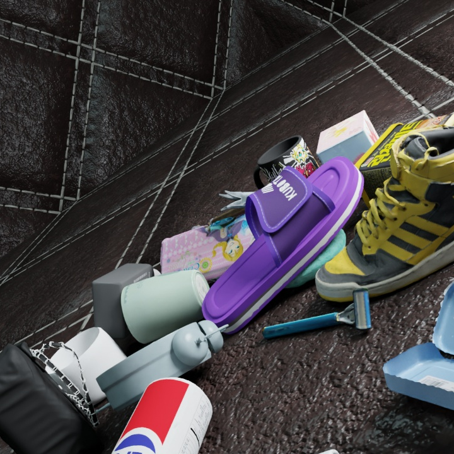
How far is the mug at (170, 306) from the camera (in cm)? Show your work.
Edges: (124, 320), (208, 284)
True span across the line of sight ≈ 12.7 cm
Span in the image = sqrt((208 - 124)^2 + (320 - 284)^2) = 91 px
Focal length ≈ 580 px
Distance from the camera = focal length * true span / span in the image = 580 * 12.7 / 91 = 80.9 cm
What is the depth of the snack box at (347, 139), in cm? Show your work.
Edges: (317, 157), (374, 128)
True span across the line of sight ≈ 9.4 cm
Span in the image = sqrt((374 - 317)^2 + (157 - 128)^2) = 64 px
Distance from the camera = focal length * true span / span in the image = 580 * 9.4 / 64 = 85.2 cm
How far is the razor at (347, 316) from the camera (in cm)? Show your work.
Edges: (263, 328), (370, 318)
True span across the line of sight ≈ 11.3 cm
Span in the image = sqrt((370 - 263)^2 + (328 - 318)^2) = 107 px
Distance from the camera = focal length * true span / span in the image = 580 * 11.3 / 107 = 61.3 cm
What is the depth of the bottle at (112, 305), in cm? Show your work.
Edges: (146, 263), (114, 339)
True span across the line of sight ≈ 12.5 cm
Span in the image = sqrt((146 - 114)^2 + (339 - 263)^2) = 82 px
Distance from the camera = focal length * true span / span in the image = 580 * 12.5 / 82 = 88.4 cm
